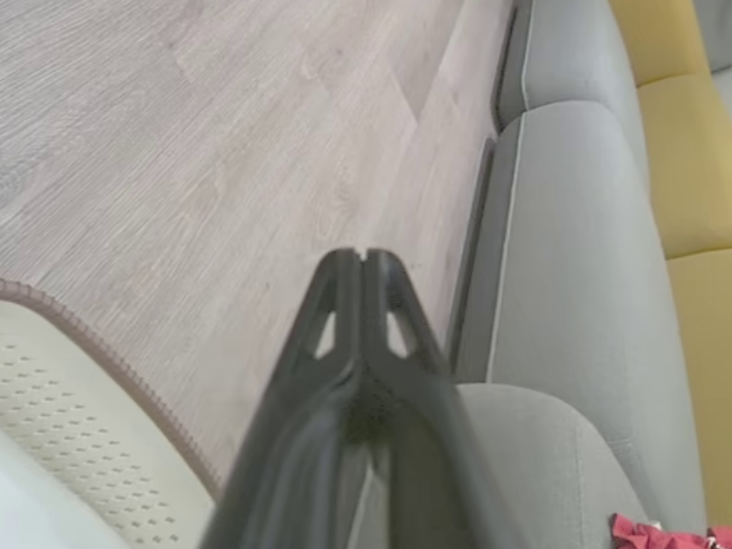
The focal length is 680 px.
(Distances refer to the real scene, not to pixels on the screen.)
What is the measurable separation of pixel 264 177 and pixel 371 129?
388mm

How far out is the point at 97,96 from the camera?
0.67 meters

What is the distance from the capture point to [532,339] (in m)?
1.17

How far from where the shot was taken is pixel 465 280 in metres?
1.48

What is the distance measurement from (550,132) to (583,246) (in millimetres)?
520

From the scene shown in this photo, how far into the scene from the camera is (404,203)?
1.30 meters

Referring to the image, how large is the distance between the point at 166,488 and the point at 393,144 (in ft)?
3.05

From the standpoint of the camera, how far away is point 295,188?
3.154 feet

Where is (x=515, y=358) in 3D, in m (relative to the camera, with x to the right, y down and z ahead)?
(0.248, 0.138, 1.152)

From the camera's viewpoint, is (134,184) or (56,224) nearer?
(56,224)

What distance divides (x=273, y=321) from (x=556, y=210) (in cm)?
80.1

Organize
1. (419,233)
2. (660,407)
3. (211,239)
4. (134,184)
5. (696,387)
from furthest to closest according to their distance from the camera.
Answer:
(696,387) → (419,233) → (660,407) → (211,239) → (134,184)

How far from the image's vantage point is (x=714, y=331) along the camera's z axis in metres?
1.78

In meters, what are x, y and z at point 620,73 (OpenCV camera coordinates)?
(0.834, -0.658, 2.143)

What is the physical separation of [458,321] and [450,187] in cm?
34.3

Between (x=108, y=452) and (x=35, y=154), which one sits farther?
(x=35, y=154)

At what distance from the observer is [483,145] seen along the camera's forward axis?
185.7cm

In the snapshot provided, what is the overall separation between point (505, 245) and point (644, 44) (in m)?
1.88

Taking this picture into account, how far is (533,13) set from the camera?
239.9 centimetres

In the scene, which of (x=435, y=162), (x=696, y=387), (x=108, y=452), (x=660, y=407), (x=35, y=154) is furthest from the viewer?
(x=696, y=387)

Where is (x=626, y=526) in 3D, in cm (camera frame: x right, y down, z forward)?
(24.6, 23.7, 66.7)

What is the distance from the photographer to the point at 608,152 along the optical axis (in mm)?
1583
